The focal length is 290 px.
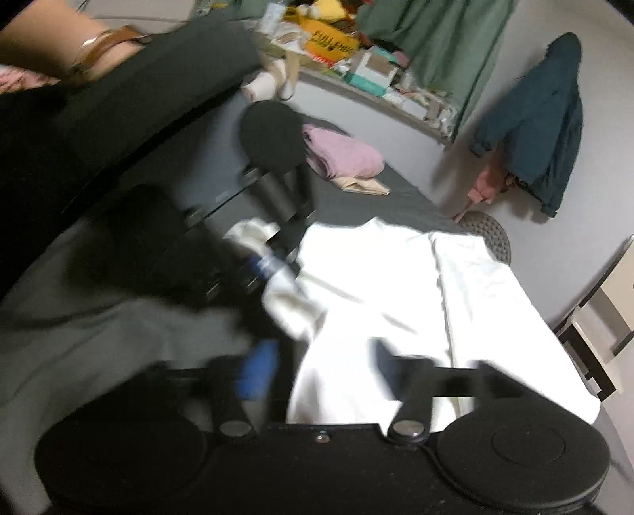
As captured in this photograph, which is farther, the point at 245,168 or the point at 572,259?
the point at 572,259

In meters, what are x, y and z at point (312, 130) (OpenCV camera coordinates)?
(-0.020, -0.285, 0.527)

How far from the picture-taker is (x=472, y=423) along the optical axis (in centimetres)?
5.3

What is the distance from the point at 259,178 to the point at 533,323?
49.7cm

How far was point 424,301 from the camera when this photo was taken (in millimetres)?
321

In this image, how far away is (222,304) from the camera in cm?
23.9

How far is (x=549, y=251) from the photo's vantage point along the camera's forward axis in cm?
127.7

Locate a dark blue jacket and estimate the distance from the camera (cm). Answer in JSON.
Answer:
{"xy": [543, 123], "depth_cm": 92.3}

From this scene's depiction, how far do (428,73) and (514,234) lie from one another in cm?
101.9

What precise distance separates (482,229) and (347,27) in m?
1.323

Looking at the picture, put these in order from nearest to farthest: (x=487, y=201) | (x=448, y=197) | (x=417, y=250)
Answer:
(x=417, y=250) < (x=487, y=201) < (x=448, y=197)

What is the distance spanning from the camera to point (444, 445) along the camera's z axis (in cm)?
4.7

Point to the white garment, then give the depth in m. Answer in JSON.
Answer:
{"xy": [396, 277], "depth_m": 0.333}

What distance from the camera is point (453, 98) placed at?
1.140 metres

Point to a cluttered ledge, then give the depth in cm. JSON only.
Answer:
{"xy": [337, 44], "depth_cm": 98.7}

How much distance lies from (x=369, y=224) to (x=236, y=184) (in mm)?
247

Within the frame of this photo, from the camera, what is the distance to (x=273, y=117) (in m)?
0.168

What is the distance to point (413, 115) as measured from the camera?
3.570 feet

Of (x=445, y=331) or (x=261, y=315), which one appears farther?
(x=445, y=331)

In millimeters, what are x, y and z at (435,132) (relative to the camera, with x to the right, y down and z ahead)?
(544, -690, 1224)
